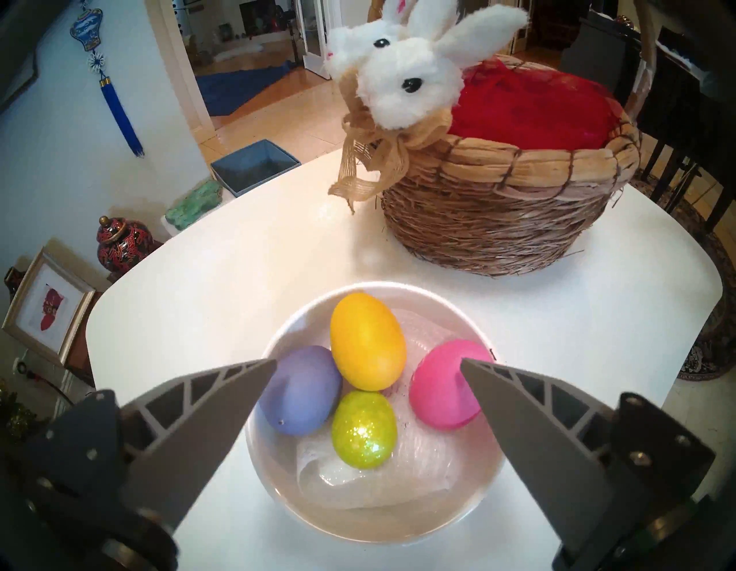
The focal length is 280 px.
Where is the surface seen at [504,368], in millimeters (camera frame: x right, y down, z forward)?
(47, 29, 92)

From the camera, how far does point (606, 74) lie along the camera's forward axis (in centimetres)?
76.9

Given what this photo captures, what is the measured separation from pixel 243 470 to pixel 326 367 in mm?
98

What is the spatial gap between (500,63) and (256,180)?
4.851 feet

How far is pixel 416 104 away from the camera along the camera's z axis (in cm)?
14.0

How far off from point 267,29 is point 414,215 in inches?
204.75

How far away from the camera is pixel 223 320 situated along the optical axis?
233mm

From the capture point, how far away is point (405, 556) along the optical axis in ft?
0.44

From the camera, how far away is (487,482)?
112 millimetres

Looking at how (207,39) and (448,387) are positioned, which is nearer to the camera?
(448,387)

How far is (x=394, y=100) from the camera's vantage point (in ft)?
0.45

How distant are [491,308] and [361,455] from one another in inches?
6.12

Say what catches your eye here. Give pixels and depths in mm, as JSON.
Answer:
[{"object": "egg bowl", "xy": [279, 477], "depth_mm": 122}]

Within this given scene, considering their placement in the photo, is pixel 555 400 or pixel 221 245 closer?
pixel 555 400

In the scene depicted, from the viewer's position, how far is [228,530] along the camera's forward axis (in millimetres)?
143

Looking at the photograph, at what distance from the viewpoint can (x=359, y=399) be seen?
141mm

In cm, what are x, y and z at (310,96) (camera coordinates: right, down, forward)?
(-58.3, -190.1, 264.1)

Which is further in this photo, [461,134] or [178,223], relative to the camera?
[178,223]
